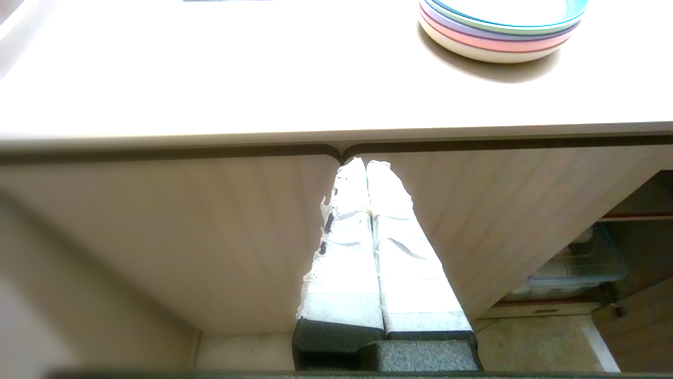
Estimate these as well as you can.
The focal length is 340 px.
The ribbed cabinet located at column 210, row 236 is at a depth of 53.9 centimetres.
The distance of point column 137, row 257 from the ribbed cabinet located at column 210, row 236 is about 16.5 centimetres.
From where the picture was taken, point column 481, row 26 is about 37.1 centimetres away.
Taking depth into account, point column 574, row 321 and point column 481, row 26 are 117.9 centimetres apart.
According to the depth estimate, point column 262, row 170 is 40.6 centimetres from the camera.
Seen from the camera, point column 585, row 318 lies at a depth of 115.3 centimetres.
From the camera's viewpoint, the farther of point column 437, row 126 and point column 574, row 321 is point column 574, row 321.
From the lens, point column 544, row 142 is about 40.1 centimetres away.
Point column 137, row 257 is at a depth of 59.6 centimetres.
